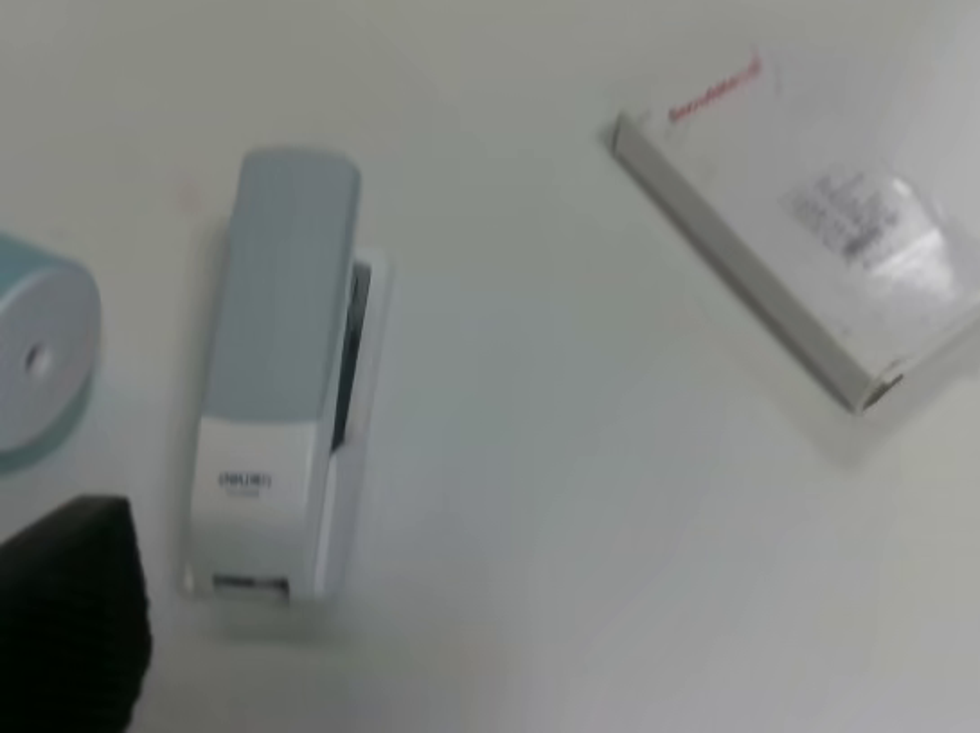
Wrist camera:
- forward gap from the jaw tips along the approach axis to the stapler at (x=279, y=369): 209 mm
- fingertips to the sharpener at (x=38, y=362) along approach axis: 218 mm
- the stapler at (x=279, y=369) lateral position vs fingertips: 89 mm left
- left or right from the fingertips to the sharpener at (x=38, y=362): left
